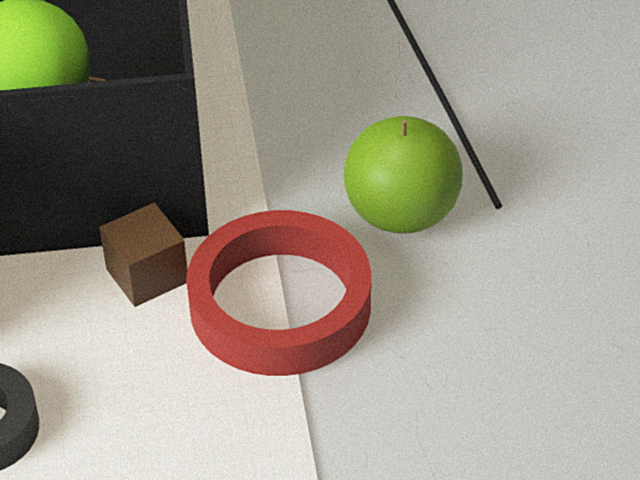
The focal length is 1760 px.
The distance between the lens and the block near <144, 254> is ninety-five centimetres.
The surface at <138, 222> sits ninety-seven centimetres from the camera.
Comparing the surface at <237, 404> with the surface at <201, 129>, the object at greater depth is the surface at <201, 129>.
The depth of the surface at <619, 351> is ninety-five centimetres.
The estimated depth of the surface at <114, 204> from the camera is ninety-eight centimetres.
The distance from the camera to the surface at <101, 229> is ninety-six centimetres.
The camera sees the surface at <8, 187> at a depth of ninety-six centimetres.
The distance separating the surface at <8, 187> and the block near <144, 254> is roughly eight centimetres.
